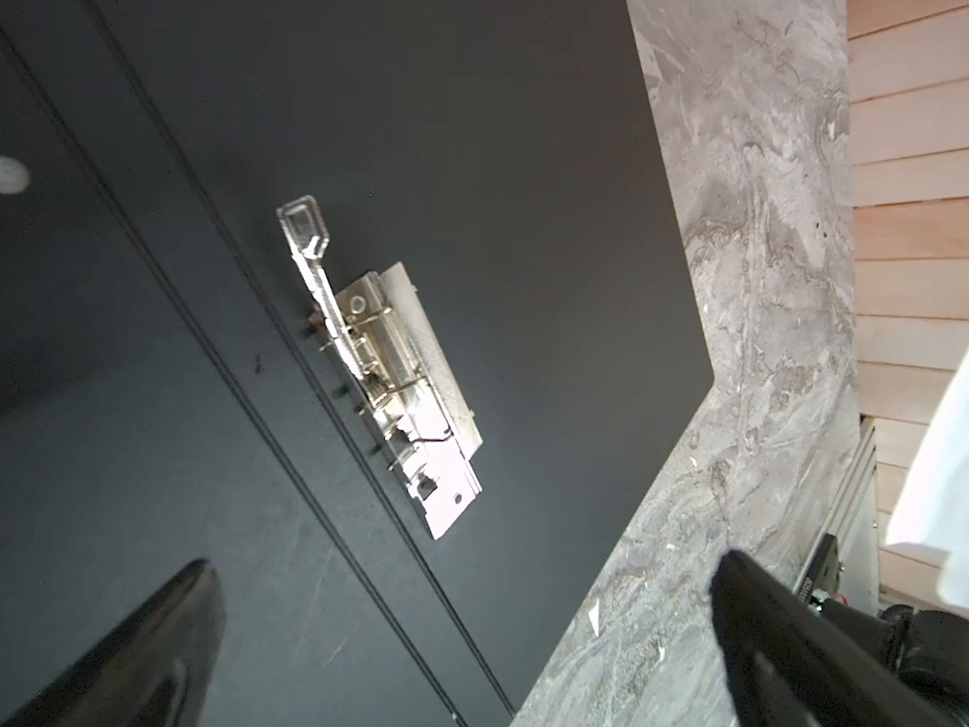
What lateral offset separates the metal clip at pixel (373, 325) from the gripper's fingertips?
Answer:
left by 30 millimetres
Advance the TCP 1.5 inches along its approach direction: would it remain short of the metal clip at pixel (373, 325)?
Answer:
yes
